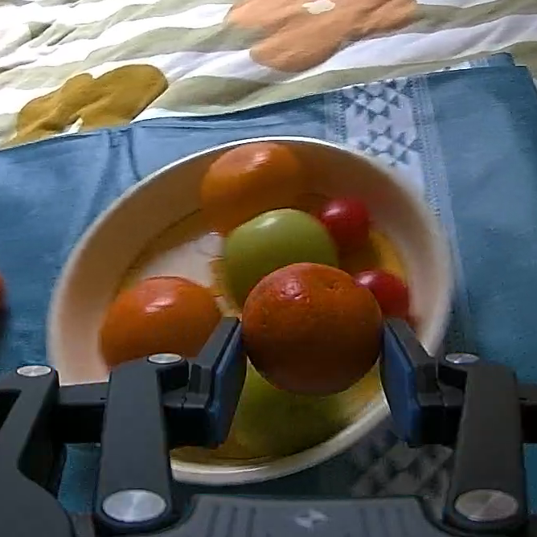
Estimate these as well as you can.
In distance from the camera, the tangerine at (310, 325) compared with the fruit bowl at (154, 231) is closer.
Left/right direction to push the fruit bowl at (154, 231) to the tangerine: right.
